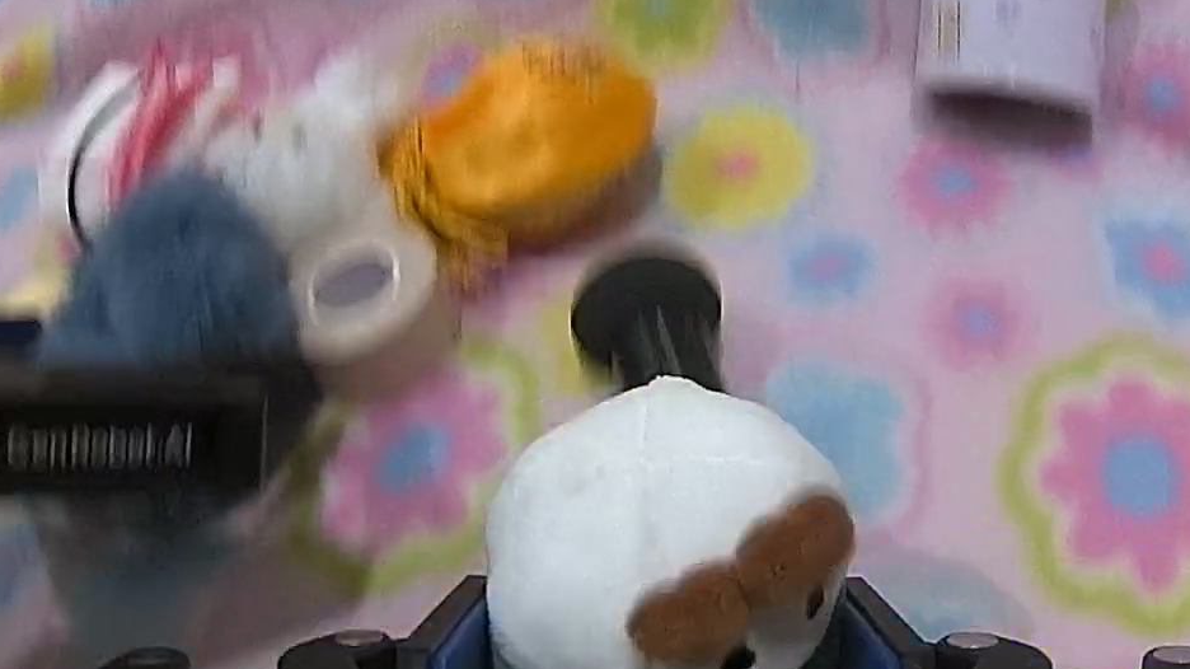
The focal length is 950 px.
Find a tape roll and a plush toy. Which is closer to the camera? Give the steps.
Tape roll: at (379, 316), depth ≈ 24.7 cm
Plush toy: at (655, 637), depth ≈ 10.5 cm
Compare the depths: 10.5 < 24.7
Closer to the camera: plush toy
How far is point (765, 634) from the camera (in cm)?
11.2
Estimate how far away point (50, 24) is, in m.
0.356
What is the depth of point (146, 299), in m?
0.218
